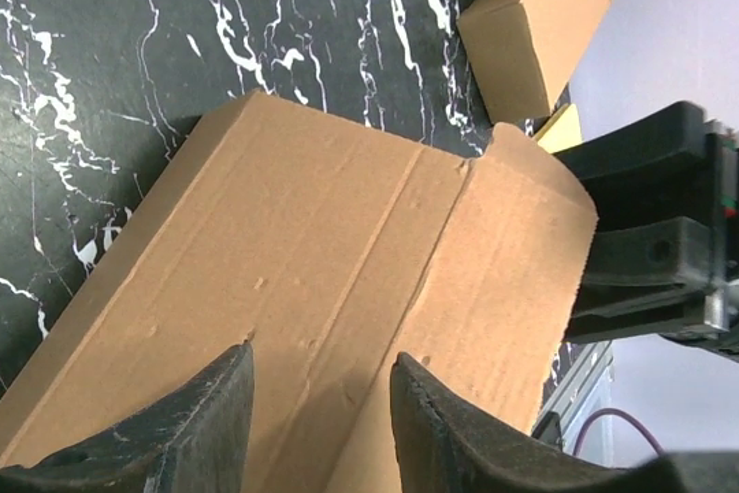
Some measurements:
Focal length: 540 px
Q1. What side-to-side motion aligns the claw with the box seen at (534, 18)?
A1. right: 149 millimeters

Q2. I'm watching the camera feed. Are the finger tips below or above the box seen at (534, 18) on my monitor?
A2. below

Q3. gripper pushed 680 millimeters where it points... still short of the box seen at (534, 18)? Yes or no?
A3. no

